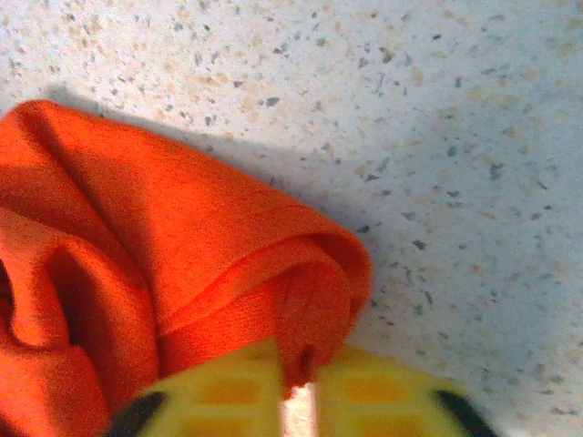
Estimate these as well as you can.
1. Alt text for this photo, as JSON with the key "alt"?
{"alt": "A yellow gripper at the edge of a crumpled orange cloth on a pale speckled surface"}
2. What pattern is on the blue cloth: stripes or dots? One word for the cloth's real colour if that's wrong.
Orange
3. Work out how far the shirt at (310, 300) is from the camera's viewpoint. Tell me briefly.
About 3.3 inches.
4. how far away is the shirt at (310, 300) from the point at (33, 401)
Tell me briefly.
Looks like 3.1 inches.
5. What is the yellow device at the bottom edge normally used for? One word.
Gripping
